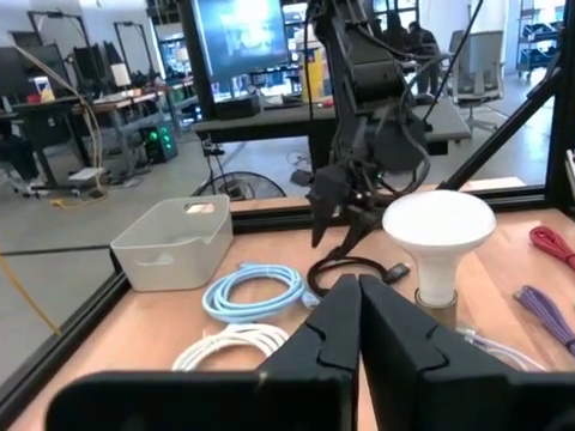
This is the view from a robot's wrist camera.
**Question:** how far away is the point at (380, 253) from the point at (531, 167)
Give it in centimetres. Round it.
**Answer:** ~280 centimeters

**Question:** Please tell me whether the point at (377, 383) or the point at (380, 253) is farther from the camera.
**Answer:** The point at (380, 253)

**Question:** Not the pixel distance, the real one: how far is the point at (377, 383) from the point at (370, 143) in centimetres? Round it.
**Answer:** ~39 centimeters

**Question:** how far away is the point at (289, 277) from the camera in this shot
Give it in centimetres. Round it.
**Answer:** ~55 centimeters

